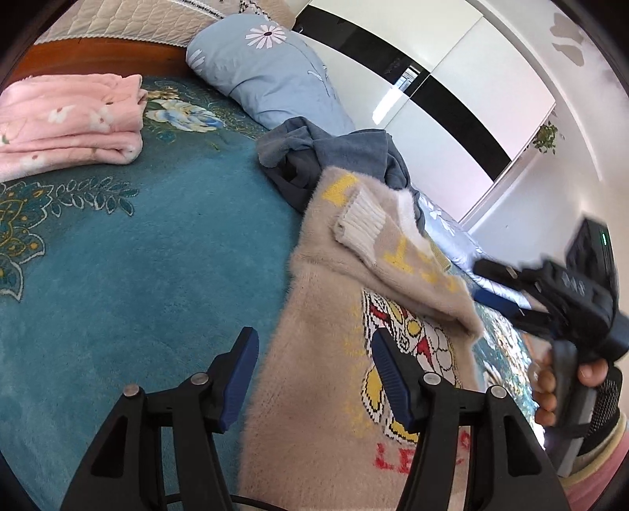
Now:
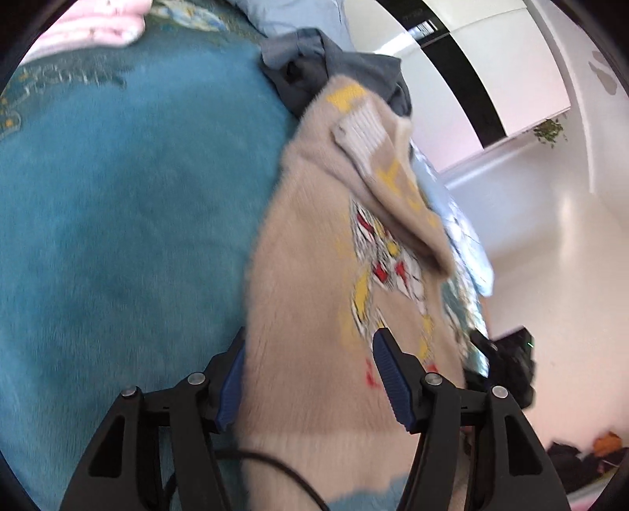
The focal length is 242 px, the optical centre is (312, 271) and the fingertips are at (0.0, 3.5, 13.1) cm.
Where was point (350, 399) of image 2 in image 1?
[358, 480]
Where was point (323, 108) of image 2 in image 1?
[320, 207]
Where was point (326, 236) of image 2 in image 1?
[335, 338]
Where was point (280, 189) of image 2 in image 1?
[289, 300]
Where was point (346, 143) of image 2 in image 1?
[346, 239]
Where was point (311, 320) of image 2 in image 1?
[317, 415]
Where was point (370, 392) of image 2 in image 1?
[382, 474]
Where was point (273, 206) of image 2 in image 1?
[282, 319]
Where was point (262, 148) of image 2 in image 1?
[269, 261]
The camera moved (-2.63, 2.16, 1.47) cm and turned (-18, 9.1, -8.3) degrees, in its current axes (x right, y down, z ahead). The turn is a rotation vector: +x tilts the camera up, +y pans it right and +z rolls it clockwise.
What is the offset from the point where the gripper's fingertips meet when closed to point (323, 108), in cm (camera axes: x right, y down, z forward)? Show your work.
Match in image 1: (320, 207)
Lens distortion: too large to triangulate
Estimated depth ≈ 21.0 cm
Right of the camera ≈ 1.1 cm
Down from the camera ≈ -17.0 cm
From the fingertips = (right, down, depth) − fingertips = (1.1, -17.0, 21.0) − (0.0, 3.5, 13.1) = (1.1, -20.5, 7.9) cm
Between the fingers? no
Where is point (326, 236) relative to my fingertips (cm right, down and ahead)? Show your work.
Match in image 1: (335, 338)
Lens distortion: small
Without the rotation = (335, 338) rotated by (18, -9.1, 8.3) degrees = (292, 260)
Disparity in x = 292 − 326 = -34 px
Pixels from centre = 292 − 312 = -20 px
Depth = (focal length × move right − pixels from centre × move ahead) ÷ disparity = (242 × (-2.63) − (-20) × 1.47) ÷ (-34) = (-636.46 − (-29.4)) ÷ (-34) = -607.06 ÷ (-34) = 17.9 cm
Right of the camera = (x − centre x) × depth ÷ focal length = (326 − 312) × 17.9 ÷ 242 = 1.0 cm
Down from the camera = (y − centre y) × depth ÷ focal length = (236 − 271) × 17.9 ÷ 242 = -2.6 cm
From the fingertips = (right, down, depth) − fingertips = (1.0, -2.6, 17.9) − (0.0, 3.5, 13.1) = (1.0, -6.1, 4.8) cm
Between the fingers? no
